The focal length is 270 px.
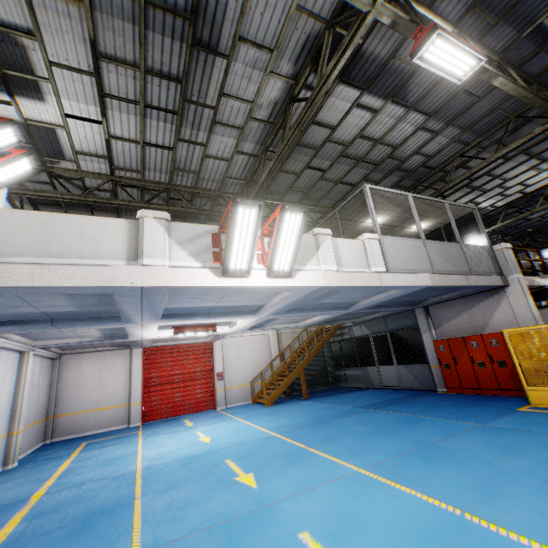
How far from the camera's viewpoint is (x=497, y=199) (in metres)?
15.2

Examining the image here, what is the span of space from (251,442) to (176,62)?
1033cm

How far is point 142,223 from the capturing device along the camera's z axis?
5336 millimetres

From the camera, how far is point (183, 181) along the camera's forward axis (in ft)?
34.7

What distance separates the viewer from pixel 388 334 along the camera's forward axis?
15141 mm

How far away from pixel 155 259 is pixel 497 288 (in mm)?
12048

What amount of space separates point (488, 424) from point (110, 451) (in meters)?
11.5

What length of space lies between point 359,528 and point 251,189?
10751 millimetres

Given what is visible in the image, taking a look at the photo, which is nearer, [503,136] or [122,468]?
[122,468]

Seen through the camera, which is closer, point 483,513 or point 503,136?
point 483,513

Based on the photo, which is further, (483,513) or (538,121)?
(538,121)

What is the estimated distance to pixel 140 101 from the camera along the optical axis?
23.6 feet

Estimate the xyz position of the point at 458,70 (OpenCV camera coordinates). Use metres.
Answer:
(4.01, -4.42, 5.95)

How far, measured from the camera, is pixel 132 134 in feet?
26.9

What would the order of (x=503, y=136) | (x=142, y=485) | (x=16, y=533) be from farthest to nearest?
(x=503, y=136), (x=142, y=485), (x=16, y=533)

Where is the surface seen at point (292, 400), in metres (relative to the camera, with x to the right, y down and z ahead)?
(1.04, 7.12, 15.45)

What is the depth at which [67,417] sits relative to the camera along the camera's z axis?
12.9 meters

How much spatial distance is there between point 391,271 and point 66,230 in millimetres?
7749

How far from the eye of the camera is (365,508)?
159 inches

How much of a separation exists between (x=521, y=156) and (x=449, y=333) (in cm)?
817

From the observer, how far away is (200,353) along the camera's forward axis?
16297mm

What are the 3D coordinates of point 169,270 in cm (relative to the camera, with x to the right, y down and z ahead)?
(-201, -7, 528)

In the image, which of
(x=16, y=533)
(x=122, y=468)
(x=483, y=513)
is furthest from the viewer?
(x=122, y=468)
